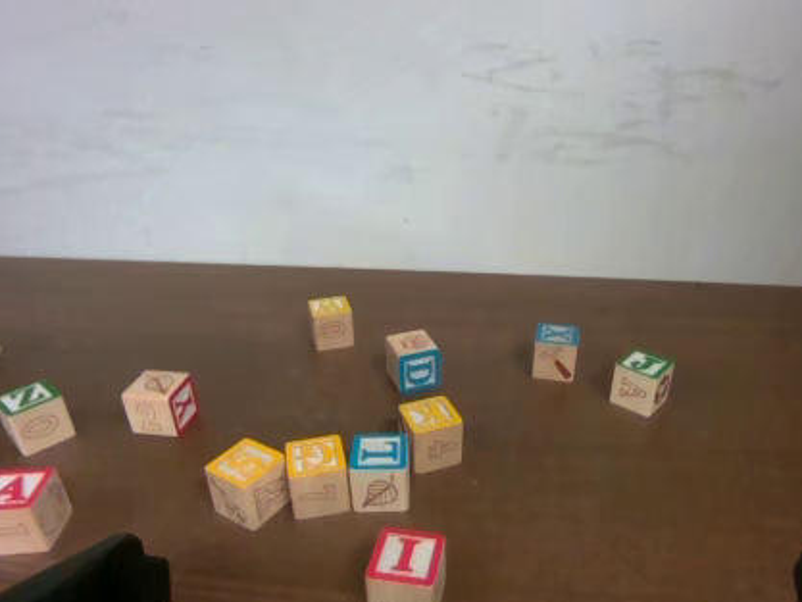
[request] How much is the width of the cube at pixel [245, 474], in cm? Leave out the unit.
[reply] 4.7
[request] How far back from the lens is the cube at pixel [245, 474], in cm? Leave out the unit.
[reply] 32.0
